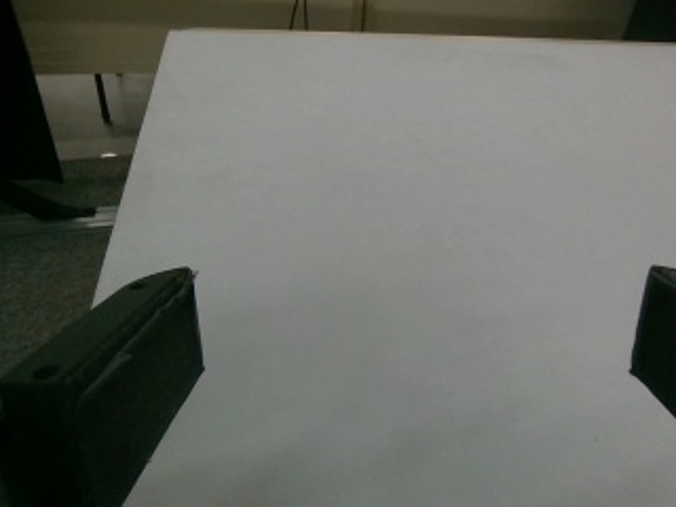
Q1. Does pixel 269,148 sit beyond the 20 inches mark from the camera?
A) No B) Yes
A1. A

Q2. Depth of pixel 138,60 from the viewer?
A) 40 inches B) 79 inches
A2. A

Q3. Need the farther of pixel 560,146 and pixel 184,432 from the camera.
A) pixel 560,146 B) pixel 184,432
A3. A

